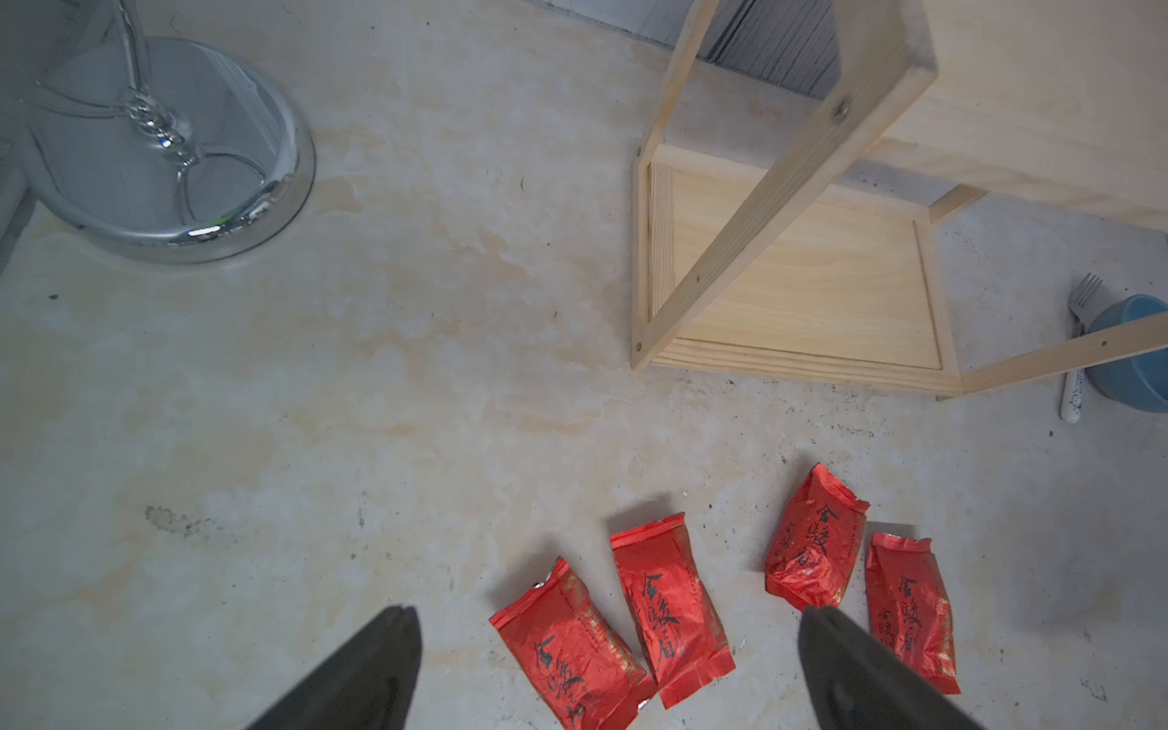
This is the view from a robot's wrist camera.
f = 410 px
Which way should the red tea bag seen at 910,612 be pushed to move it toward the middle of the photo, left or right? left
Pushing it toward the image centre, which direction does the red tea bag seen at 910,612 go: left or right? left
